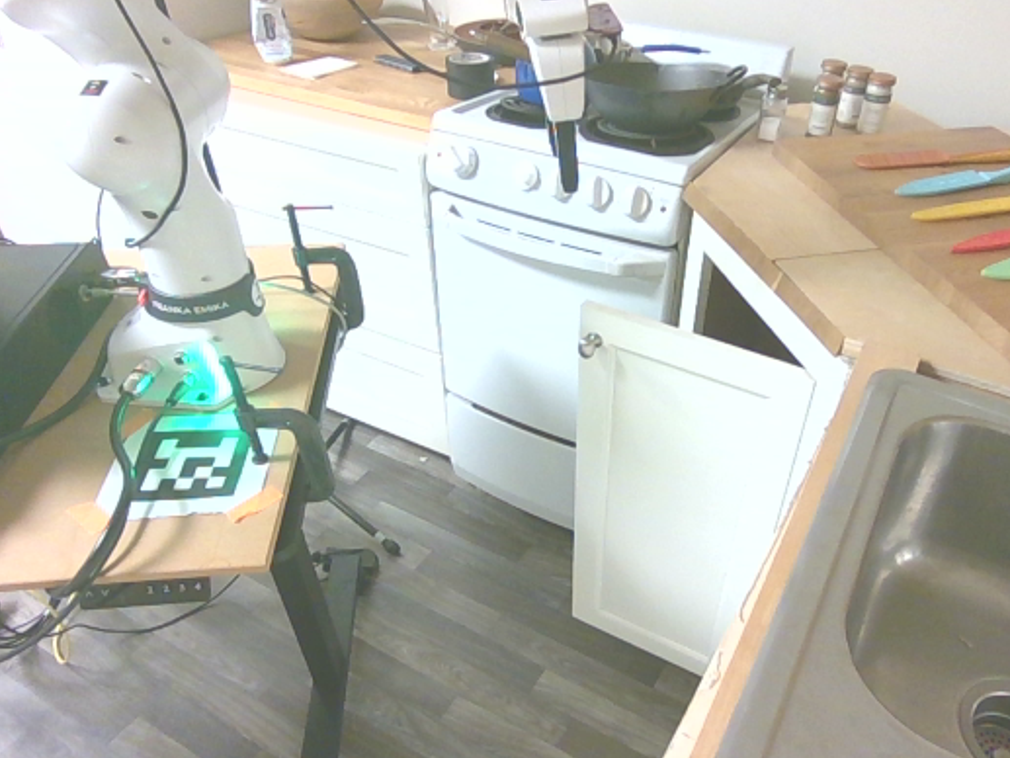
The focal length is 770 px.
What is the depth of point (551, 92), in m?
0.757
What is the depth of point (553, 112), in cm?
77.0
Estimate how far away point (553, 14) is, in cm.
72.5
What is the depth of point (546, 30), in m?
0.730
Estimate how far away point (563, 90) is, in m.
0.757
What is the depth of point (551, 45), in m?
0.738
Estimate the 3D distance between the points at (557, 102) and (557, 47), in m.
0.050
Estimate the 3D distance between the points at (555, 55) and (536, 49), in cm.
1.9
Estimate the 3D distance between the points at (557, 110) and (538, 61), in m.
0.049
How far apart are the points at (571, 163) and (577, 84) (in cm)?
11.1
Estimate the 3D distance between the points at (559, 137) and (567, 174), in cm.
4.8
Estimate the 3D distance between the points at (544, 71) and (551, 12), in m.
0.052
